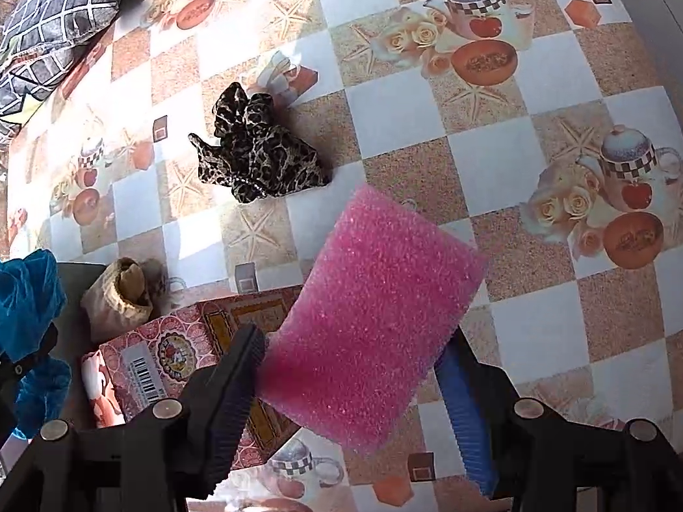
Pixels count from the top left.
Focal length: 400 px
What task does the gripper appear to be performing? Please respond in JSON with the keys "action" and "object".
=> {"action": "holding or moving", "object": "pink sponge-like block"}
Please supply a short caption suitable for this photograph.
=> Gripper holding a pink sponge over a table
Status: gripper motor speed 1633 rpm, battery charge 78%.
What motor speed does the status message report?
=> 1633 rpm
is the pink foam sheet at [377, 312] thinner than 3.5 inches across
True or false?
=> true
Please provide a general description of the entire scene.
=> A gripper with dark arms and blue ridged pads holds a pink, sponge-like block above a surface covered with a checkered, printed cloth. A crumpled leopard-print fabric item lies on the cloth, and a red and pink patterned box with a barcode is beneath the gripper. Bright blue material and a rolled beige item are visible at the left, with a dark patterned fabric in the upper left corner.
